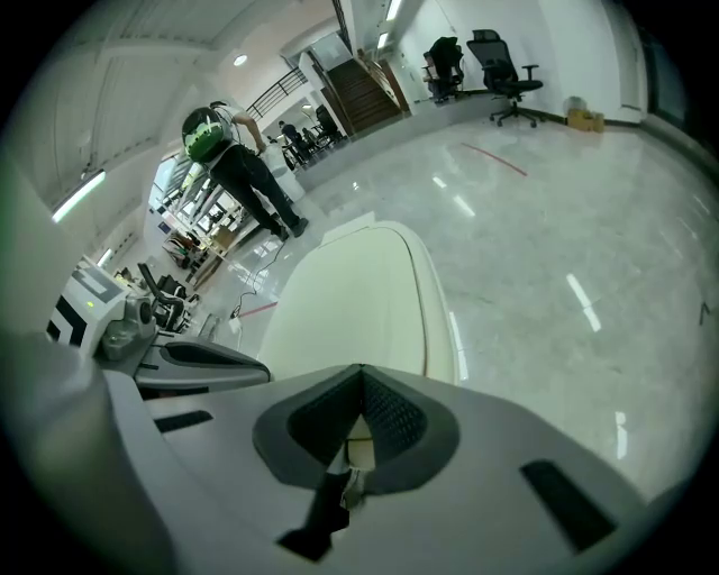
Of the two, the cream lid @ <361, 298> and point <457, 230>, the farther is point <457, 230>.
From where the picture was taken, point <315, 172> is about 2.33 m away.
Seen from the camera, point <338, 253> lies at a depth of 0.23 m.
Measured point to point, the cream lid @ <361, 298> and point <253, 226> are 3.07 m apart.
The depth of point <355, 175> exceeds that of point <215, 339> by 0.61 m.
